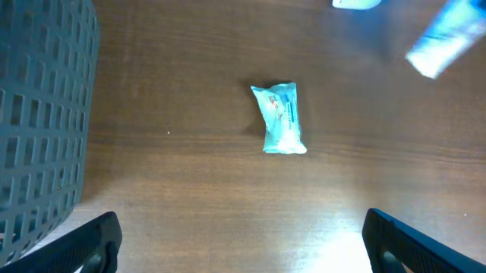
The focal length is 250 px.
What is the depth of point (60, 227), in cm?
38.4
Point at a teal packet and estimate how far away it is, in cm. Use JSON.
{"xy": [276, 98], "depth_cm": 39.9}
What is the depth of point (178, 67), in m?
0.422
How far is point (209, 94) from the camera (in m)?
0.427
